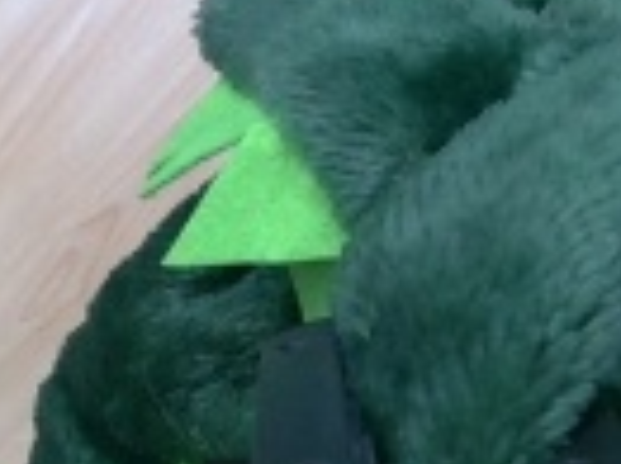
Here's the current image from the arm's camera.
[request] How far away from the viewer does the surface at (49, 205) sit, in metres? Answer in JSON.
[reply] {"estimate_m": 0.437}
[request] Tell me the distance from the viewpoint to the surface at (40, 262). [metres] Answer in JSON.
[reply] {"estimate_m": 0.426}
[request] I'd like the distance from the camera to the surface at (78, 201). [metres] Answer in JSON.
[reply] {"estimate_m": 0.437}
